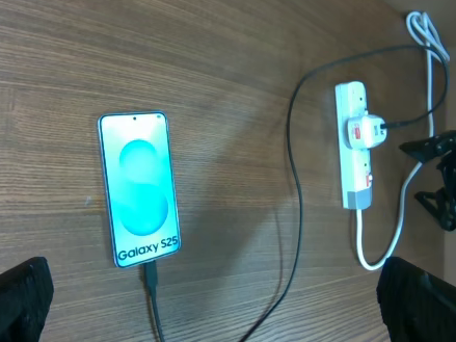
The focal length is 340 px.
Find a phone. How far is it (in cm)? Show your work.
Location: (135, 140)
Edges: (131, 113), (148, 260)
Apparent size = sqrt((148 - 131)^2 + (260 - 113)^2) = 148 px
Real size ≈ 14.6 cm
Depth = focal length * real size / apparent size = 340 * 14.6 / 148 = 33.5 cm
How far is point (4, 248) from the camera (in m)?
0.27
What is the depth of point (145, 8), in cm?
34.8
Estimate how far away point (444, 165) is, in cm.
45.7
